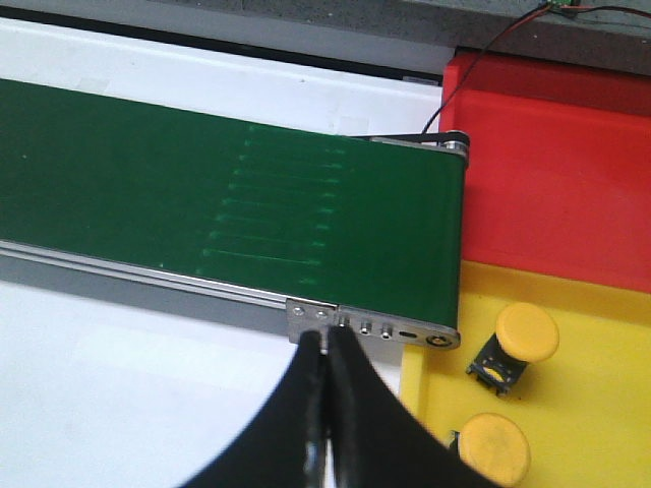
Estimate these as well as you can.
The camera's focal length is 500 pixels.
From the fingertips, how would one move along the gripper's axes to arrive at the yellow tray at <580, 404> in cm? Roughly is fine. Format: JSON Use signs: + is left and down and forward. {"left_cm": -18, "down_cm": 17, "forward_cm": 20}
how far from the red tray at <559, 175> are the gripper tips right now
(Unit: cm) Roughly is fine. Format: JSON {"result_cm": 44}
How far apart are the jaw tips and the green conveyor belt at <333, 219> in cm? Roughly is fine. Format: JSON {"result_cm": 25}
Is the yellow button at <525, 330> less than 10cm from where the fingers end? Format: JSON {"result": false}
